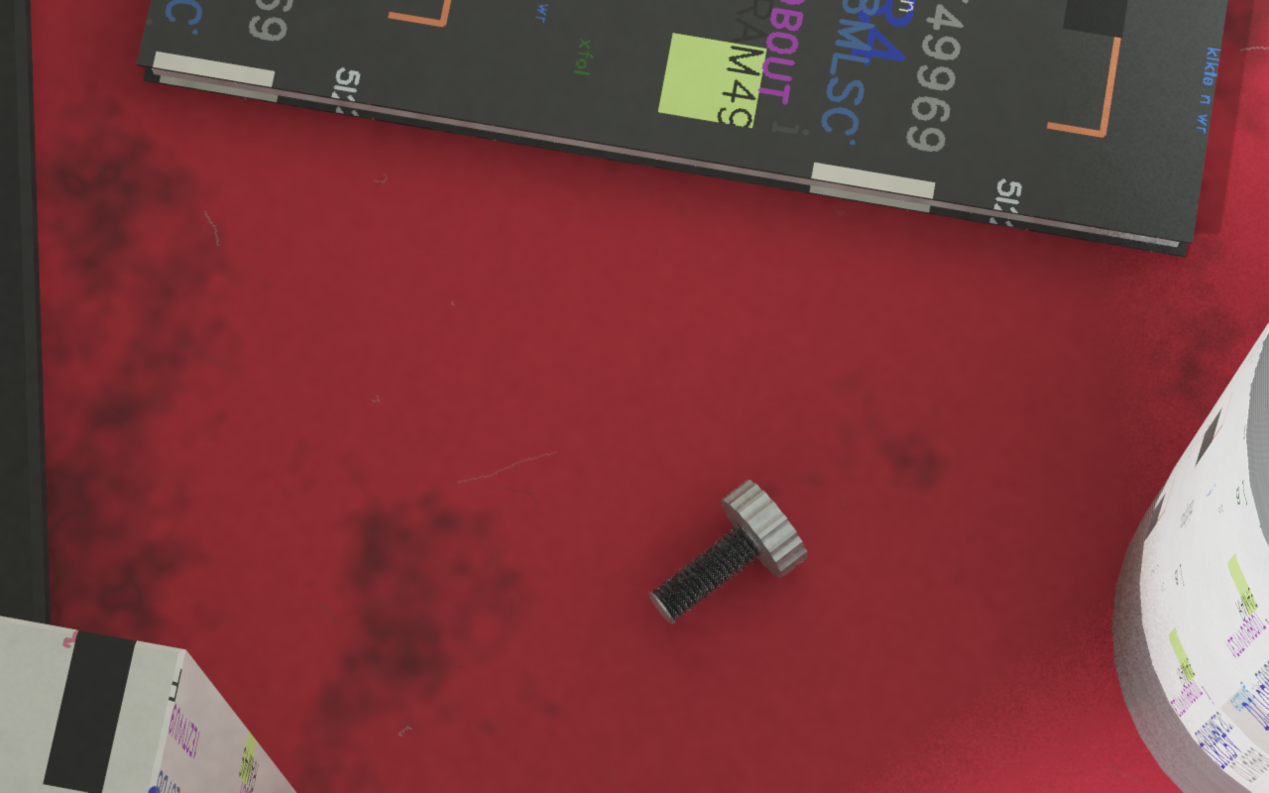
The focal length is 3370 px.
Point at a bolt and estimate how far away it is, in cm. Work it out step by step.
Pixel: (734, 551)
Edges: (658, 610), (782, 514)
Apparent size = sqrt((782 - 658)^2 + (610 - 514)^2) = 157 px
Actual size ≈ 3.0 cm
Distance from the camera = focal length * actual size / apparent size = 3370 * 3.0 / 157 = 64.4 cm
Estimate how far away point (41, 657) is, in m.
0.485
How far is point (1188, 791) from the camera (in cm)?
64.7
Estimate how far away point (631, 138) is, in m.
0.674
